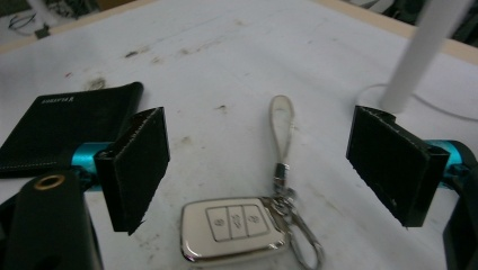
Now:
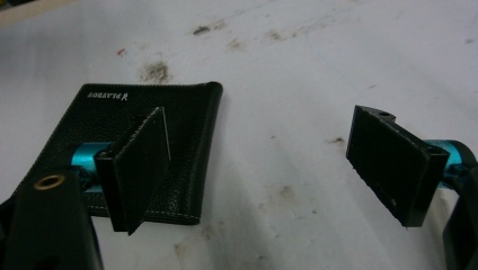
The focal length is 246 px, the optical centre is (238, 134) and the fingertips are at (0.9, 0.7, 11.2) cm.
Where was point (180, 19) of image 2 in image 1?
[115, 49]
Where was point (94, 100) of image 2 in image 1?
[46, 105]
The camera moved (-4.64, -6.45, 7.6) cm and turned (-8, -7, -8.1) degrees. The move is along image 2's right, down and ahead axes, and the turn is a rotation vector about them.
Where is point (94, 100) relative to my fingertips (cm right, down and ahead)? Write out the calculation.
In image 1: (46, 105)
Lens distortion: small
Without the rotation = (46, 105) rotated by (8, 7, 8.1) degrees = (93, 50)
Parallax in y = 50 - 100 = -50 px
Pixels from centre = 50 - 134 = -84 px
Depth = (focal length × move down - pixels from centre × move ahead) / parallax = (246 × (-6.45) - (-84) × 7.6) / (-50) = (-1586.7 - (-638.4)) / (-50) = -948.3 / (-50) = 19.0 cm
Right of the camera ≈ -11.3 cm
Down from the camera ≈ -2.7 cm
Offset = (right, down, depth) - fingertips = (-11.3, -2.7, 19.0) - (0.9, 0.7, 11.2) = (-12.2, -3.4, 7.8) cm
If I closed now, would that point be between the fingertips? no
